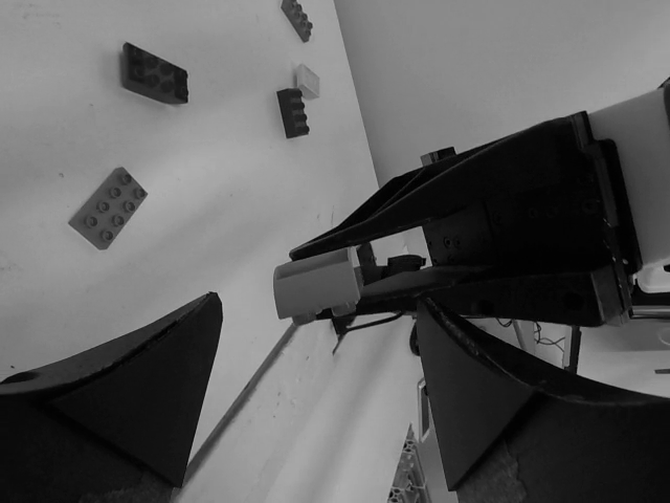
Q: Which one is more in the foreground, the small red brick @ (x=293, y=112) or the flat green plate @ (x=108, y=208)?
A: The flat green plate, by the look of it.
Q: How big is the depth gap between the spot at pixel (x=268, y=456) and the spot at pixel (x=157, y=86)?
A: It's 138 mm deeper.
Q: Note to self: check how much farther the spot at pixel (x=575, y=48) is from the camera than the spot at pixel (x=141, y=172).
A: Roughly 293 mm farther from the camera.
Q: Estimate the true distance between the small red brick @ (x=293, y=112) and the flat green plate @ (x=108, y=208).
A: It comes to 308 mm.
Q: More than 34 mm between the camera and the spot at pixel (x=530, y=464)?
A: yes
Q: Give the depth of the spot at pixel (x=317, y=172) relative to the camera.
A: I'd estimate 639 mm.
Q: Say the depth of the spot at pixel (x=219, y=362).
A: 433 mm from the camera.
